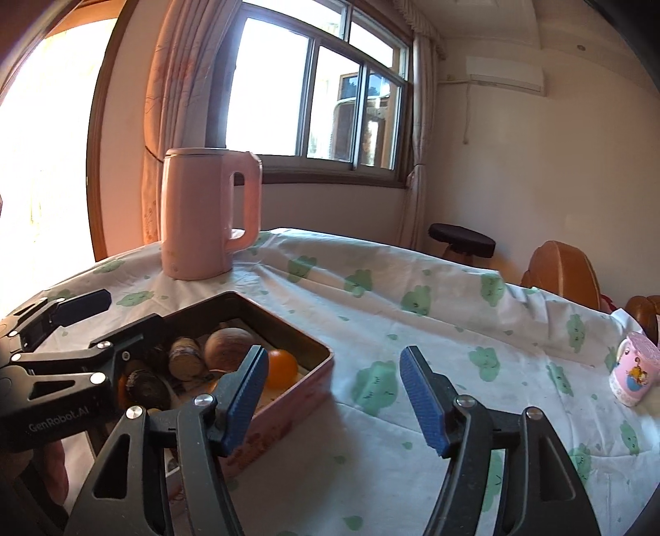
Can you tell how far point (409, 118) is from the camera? 73.3 in
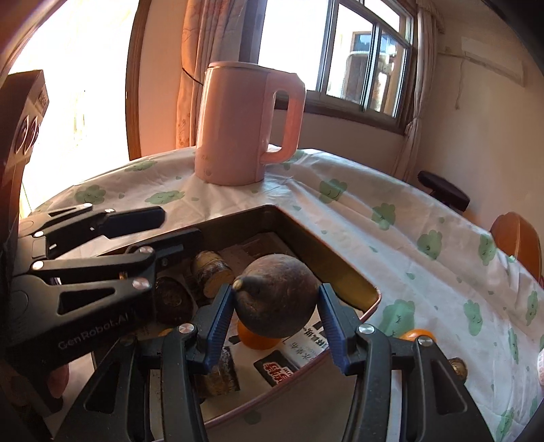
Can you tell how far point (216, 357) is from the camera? 2.7 in
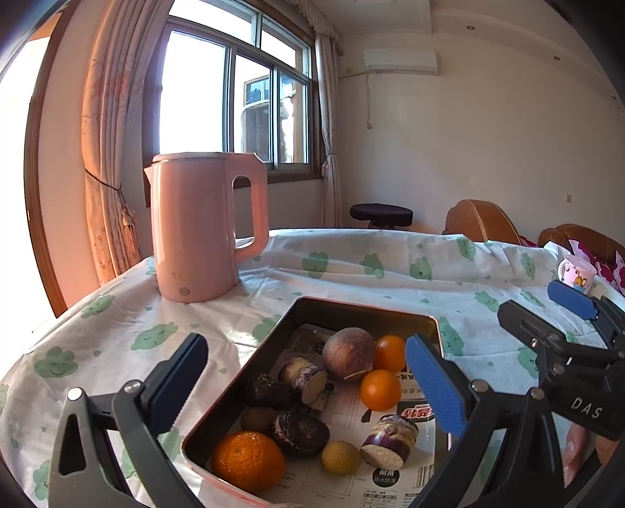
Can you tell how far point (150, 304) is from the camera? 12.0 in
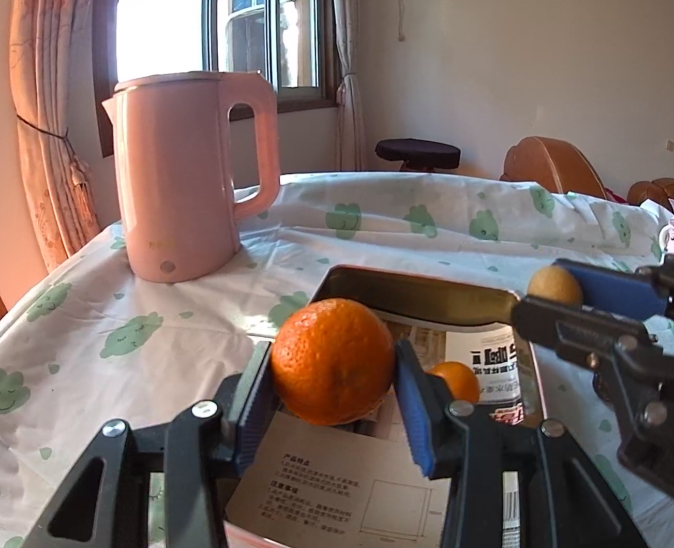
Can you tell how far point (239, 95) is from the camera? 10.8 in
